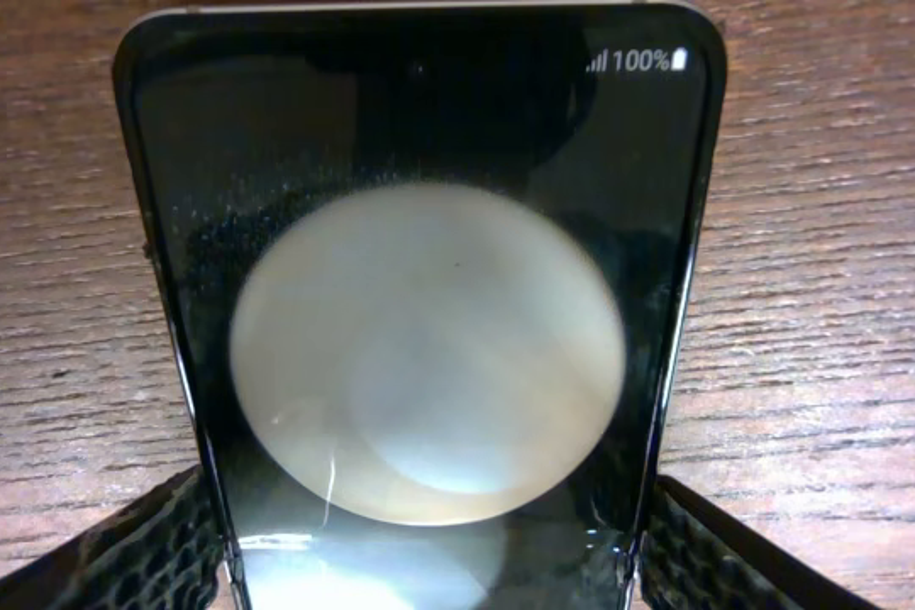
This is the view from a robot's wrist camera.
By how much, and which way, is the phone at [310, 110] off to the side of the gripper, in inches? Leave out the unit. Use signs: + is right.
-0.6
